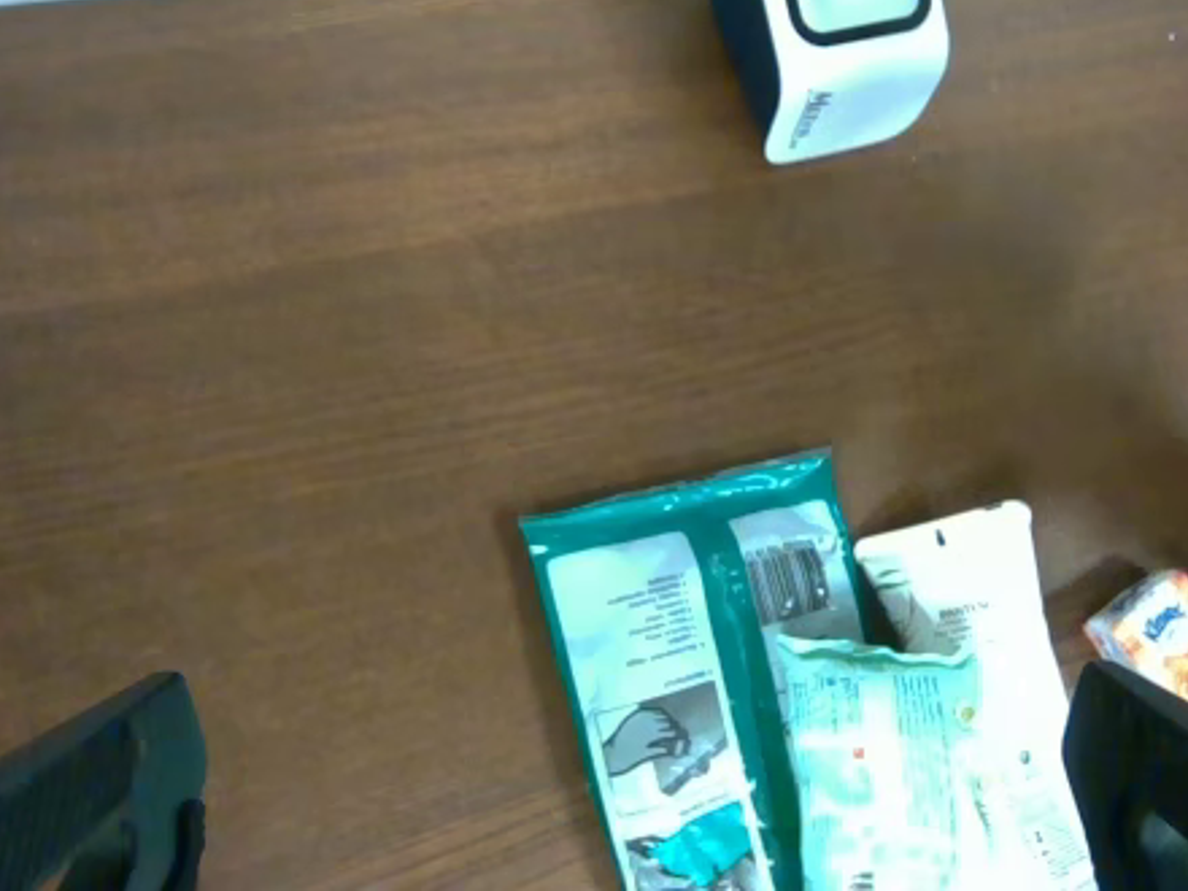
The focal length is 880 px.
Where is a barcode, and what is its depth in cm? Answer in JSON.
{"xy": [789, 584], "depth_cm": 37.4}
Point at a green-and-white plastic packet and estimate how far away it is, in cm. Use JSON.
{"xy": [951, 568], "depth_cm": 37.6}
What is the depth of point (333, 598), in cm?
35.4
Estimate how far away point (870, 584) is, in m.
0.389
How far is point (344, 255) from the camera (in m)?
0.392
